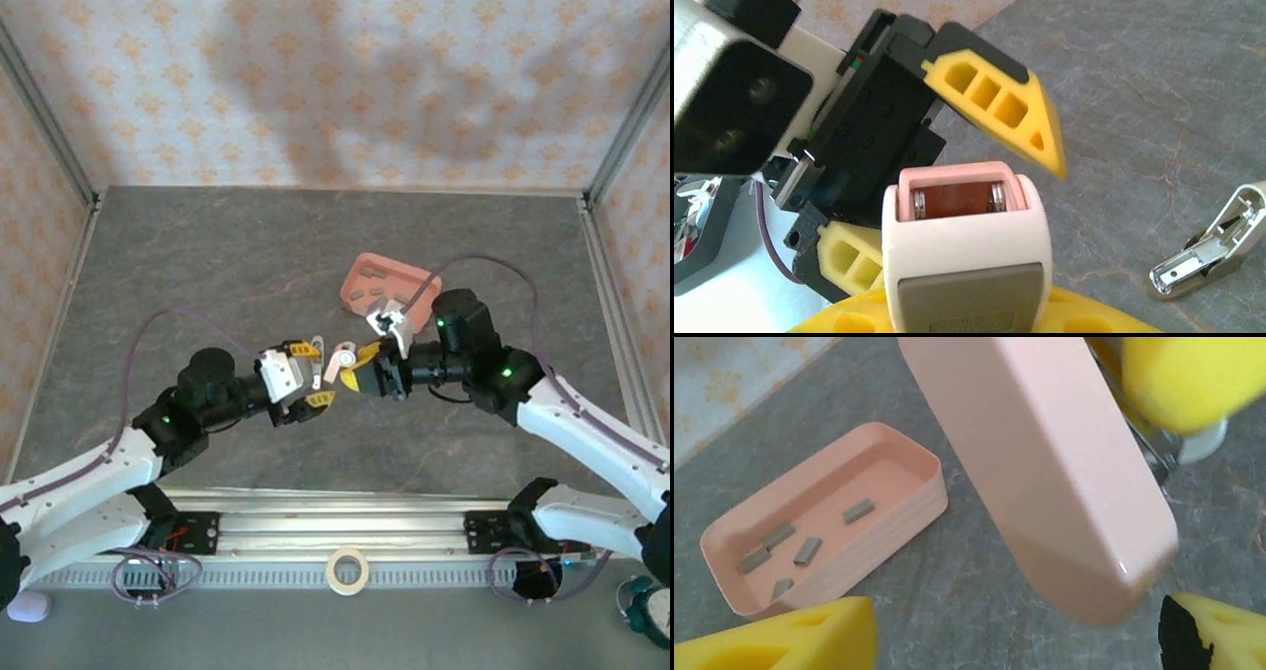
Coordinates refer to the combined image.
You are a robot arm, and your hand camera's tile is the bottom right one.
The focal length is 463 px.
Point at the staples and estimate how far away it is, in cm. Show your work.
Position in the image: (808, 550)
Endpoints: (799, 565), (816, 537)
Apparent size = sqrt((816 - 799)^2 + (565 - 537)^2) = 33 px
Physical size: about 2.6 cm
Depth = focal length * physical size / apparent size = 463 * 2.6 / 33 = 36.5 cm
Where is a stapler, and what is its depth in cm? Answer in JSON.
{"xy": [1025, 436], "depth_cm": 6.2}
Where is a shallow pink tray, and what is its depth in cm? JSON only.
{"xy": [890, 529], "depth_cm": 35.3}
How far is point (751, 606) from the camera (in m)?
0.343
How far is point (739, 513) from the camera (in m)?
0.397
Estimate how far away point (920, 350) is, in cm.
6.9
